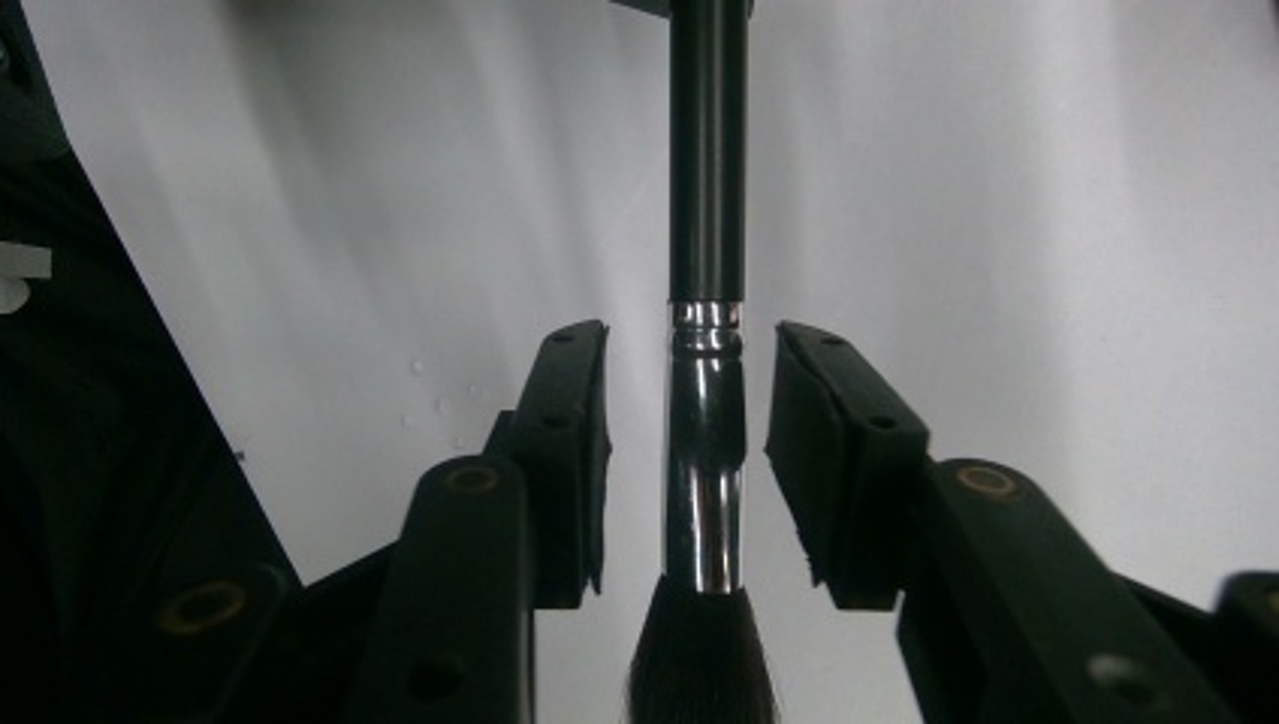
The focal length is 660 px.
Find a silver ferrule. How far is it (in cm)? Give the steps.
Pixel: (704, 384)
Edges: (701, 592), (708, 303)
Span in the image = √((708 − 701)² + (592 − 303)²) = 289 px
Actual span ≈ 4.0 cm
Depth = focal length × actual span ÷ span in the image = 660 × 4.0 ÷ 289 = 9.1 cm
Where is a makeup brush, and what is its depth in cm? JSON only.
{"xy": [689, 613], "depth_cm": 9.1}
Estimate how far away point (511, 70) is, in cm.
14.6
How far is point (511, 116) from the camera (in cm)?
14.8
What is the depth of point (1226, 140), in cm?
15.4
